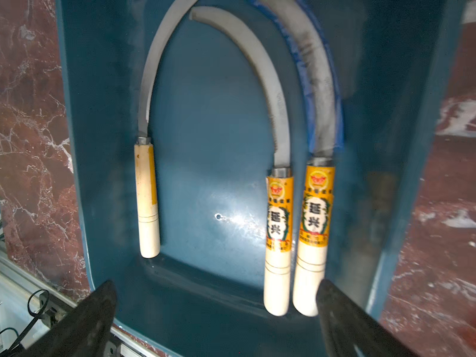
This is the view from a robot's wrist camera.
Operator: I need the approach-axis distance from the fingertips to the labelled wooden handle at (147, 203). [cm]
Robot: 12.8
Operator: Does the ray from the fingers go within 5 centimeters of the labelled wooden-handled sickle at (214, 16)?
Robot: No.
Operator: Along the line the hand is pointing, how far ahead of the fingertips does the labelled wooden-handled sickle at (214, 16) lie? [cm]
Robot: 15.3
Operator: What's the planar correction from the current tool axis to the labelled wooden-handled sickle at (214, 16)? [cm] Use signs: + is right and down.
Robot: [-0.2, -12.6]
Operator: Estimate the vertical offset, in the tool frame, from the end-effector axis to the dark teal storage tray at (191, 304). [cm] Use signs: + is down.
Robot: 13.7
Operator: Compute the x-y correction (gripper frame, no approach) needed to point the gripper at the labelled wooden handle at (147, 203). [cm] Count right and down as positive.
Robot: [-7.9, 4.1]
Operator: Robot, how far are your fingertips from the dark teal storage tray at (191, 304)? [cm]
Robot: 16.2
